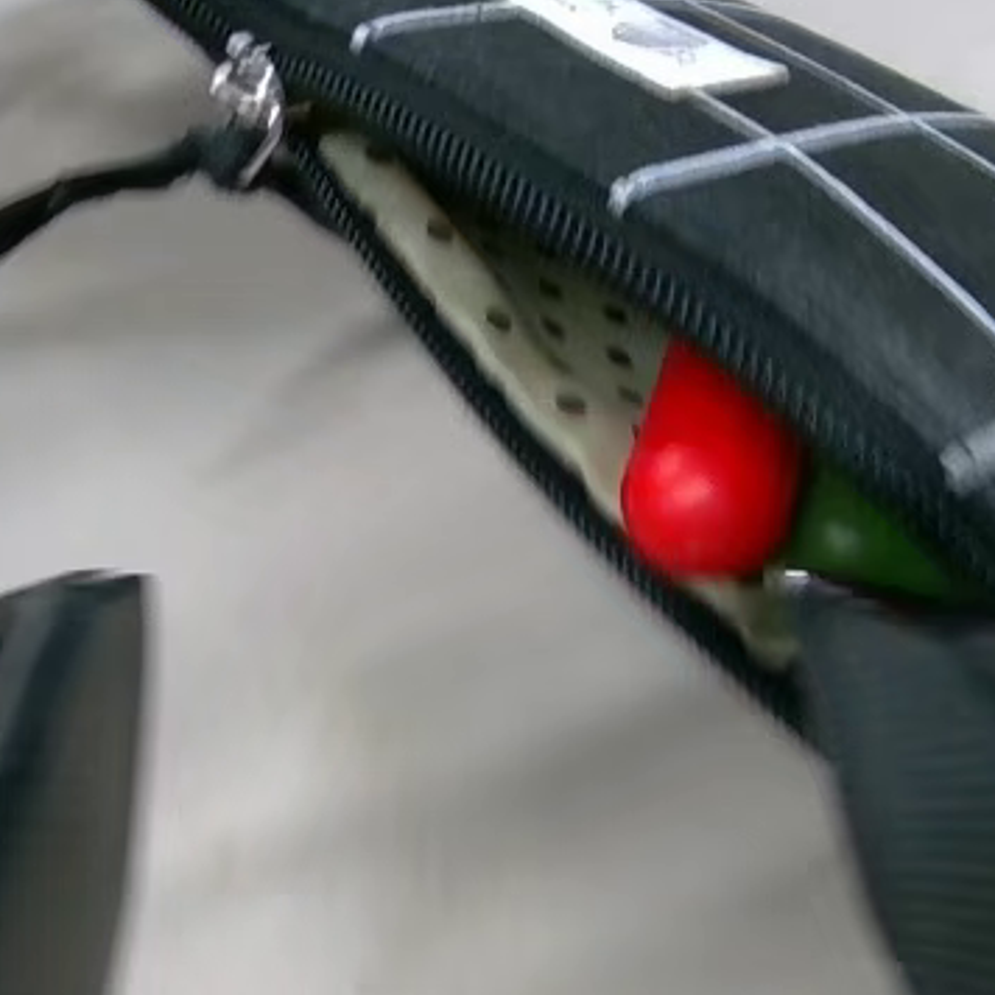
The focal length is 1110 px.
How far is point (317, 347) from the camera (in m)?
0.201
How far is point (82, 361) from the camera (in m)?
0.212
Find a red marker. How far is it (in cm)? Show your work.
Pixel: (711, 476)
Edges: (636, 445), (794, 501)
Size in the image = √((794 − 636)² + (501 − 445)²) = 168 px
True size ≈ 1.6 cm
Depth = focal length × true size / size in the image = 1110 × 1.6 / 168 = 10.6 cm
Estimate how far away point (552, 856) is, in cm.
14.7
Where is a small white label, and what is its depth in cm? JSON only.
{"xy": [661, 51], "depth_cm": 14.0}
